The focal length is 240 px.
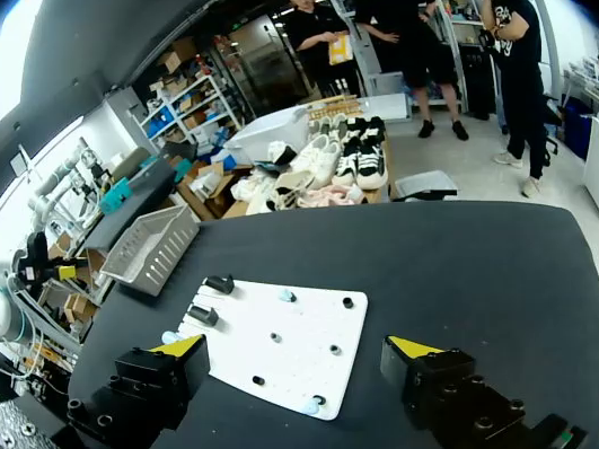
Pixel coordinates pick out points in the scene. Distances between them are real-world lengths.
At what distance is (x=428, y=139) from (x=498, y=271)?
2173mm

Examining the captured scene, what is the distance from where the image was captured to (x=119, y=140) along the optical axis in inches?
139.56

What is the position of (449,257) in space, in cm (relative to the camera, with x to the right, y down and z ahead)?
(20.1, 3.9, 27.1)

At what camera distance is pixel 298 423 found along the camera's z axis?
0.19m

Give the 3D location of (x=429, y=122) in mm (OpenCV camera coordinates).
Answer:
(1271, -1047, 1957)

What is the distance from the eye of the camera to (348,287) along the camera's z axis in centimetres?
30.4

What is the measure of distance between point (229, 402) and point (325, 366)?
13.9cm

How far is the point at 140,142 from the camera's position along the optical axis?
392.1cm

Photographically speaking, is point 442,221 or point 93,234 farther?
point 93,234

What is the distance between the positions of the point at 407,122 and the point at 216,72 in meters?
2.64

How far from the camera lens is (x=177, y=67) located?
2685 mm

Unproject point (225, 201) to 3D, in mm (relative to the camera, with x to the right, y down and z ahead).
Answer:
(-622, -203, 1930)

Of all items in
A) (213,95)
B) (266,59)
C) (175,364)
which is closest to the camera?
(175,364)

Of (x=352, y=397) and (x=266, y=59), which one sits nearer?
(x=352, y=397)

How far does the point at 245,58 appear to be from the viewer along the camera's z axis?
9.958 ft

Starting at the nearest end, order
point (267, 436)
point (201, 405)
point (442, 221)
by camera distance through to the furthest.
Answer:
point (267, 436) → point (201, 405) → point (442, 221)

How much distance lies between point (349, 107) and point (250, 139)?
659 mm

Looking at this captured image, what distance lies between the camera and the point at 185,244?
1.815 ft

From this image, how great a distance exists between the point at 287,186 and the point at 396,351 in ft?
2.59

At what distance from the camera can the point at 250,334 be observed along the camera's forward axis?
11.60 inches

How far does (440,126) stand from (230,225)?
8.124 feet

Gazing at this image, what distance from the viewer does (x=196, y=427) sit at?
0.21 m

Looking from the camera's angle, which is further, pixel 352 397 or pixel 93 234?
pixel 93 234
